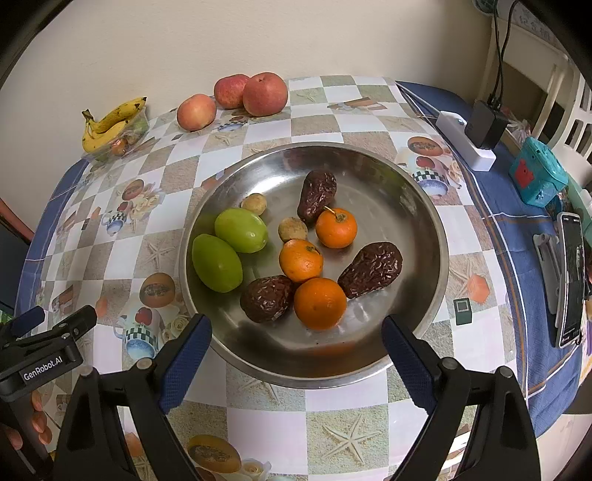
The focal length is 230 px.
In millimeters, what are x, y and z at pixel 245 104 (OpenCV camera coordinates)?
(-82, -249, 310)

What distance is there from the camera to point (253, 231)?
197mm

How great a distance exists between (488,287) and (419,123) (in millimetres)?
265

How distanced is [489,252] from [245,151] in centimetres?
32.9

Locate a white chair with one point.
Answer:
(555, 93)

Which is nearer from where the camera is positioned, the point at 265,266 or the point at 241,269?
the point at 241,269

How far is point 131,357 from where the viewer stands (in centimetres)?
18.2

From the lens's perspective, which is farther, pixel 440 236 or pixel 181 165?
pixel 181 165

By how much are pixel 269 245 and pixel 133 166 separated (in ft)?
1.123

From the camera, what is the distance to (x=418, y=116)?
11.84 inches

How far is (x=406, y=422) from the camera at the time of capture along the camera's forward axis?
13.4cm

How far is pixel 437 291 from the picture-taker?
0.488 ft

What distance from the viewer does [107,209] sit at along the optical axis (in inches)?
11.63

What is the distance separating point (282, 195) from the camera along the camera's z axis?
246 millimetres

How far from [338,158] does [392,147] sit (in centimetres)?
8.8

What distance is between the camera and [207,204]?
0.217 m

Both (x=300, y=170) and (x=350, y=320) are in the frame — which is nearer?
(x=350, y=320)

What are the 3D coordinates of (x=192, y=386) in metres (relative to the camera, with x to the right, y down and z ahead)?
(-0.093, 0.121, 0.167)

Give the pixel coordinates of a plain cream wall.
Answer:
(185, 41)
